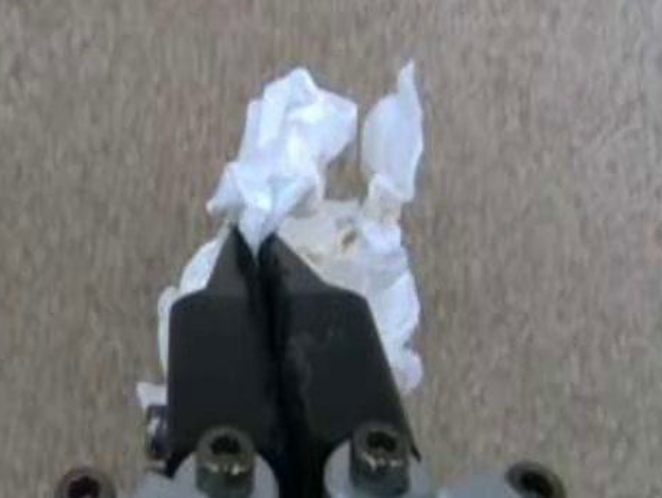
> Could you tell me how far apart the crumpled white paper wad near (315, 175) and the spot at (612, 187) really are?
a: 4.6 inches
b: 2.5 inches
a
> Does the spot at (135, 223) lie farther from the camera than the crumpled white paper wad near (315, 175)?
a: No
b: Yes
b
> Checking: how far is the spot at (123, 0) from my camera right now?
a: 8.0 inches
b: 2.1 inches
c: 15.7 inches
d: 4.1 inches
a
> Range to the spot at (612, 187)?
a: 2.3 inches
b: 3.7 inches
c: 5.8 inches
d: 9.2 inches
d
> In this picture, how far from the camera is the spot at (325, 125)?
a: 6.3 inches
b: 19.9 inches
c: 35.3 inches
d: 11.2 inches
a
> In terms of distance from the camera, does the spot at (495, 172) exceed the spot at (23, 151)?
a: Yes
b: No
a
